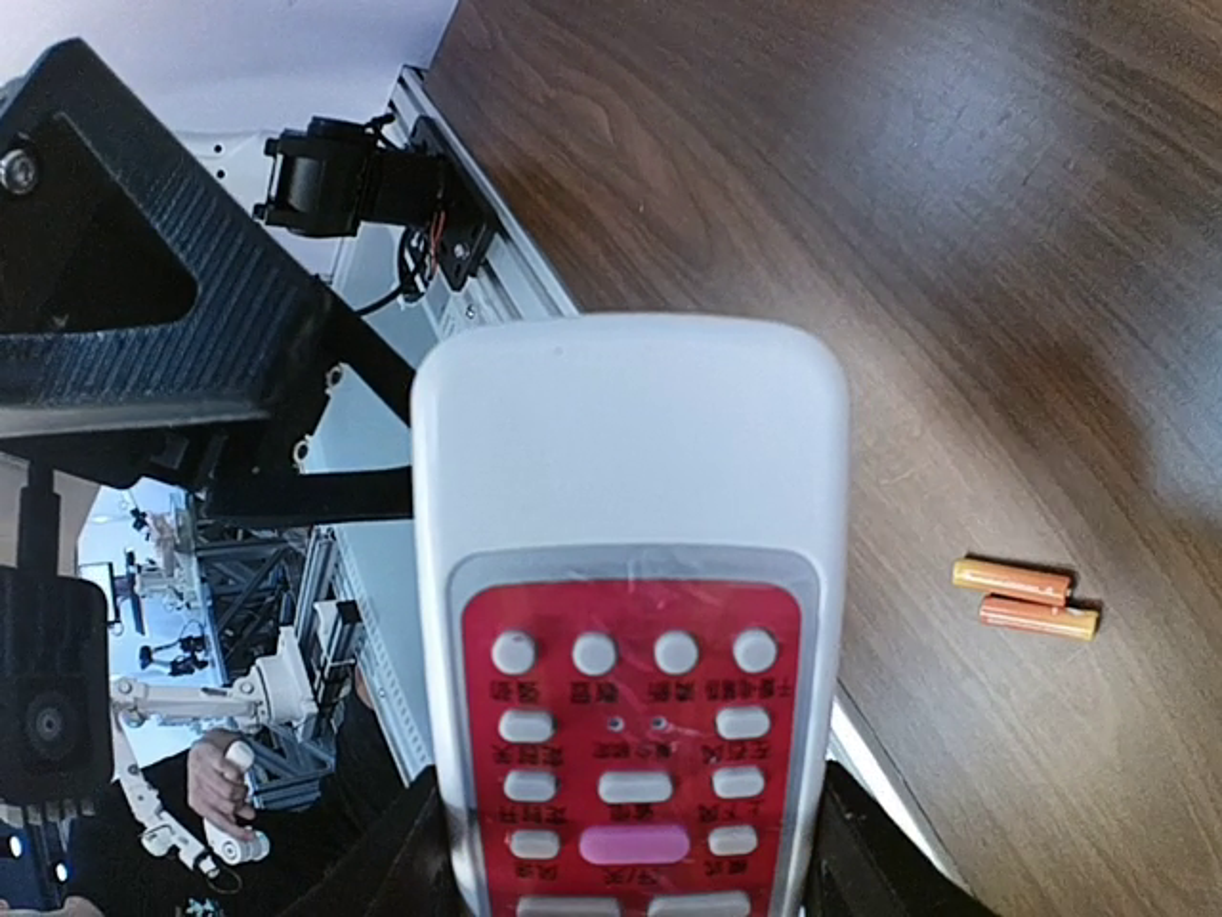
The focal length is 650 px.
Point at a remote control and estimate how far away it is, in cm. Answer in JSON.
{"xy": [634, 476], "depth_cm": 7.3}
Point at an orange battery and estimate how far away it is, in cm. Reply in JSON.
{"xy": [999, 612], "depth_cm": 19.5}
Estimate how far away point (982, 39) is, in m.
0.184
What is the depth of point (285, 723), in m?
0.876
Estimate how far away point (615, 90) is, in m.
0.337
